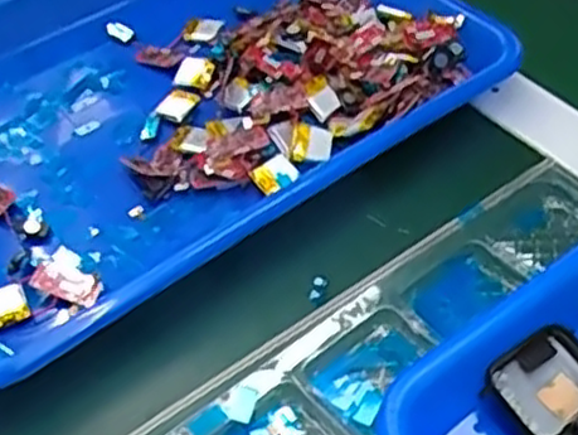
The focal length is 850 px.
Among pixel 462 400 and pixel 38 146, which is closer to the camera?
pixel 462 400

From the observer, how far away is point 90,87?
48.2 centimetres

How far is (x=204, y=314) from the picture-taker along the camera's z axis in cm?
38.9

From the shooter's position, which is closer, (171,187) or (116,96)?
(171,187)

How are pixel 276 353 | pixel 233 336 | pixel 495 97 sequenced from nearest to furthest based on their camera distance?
1. pixel 276 353
2. pixel 233 336
3. pixel 495 97

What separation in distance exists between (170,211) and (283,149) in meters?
0.06

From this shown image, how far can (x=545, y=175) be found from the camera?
1.326 ft

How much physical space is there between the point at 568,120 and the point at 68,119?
274 millimetres

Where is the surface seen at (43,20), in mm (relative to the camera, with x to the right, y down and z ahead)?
(-148, -118, 529)

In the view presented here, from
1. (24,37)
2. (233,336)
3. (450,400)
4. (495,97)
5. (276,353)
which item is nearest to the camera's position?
(450,400)

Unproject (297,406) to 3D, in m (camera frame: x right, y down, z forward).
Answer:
(0.003, 0.075, 0.333)

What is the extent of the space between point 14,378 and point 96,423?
4.7 cm

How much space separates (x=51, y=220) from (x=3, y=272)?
4.1 centimetres

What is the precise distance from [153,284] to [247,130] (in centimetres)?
10.4

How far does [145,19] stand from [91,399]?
0.29 meters

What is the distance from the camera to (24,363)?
1.101ft

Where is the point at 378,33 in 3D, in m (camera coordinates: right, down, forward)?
(0.047, -0.097, 0.451)

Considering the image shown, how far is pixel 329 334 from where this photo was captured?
34.9 cm

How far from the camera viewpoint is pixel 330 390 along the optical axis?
0.34 meters

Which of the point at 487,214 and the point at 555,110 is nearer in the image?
the point at 487,214

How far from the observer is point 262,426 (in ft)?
1.06

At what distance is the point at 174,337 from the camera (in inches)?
15.08

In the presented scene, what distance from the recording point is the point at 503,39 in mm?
434
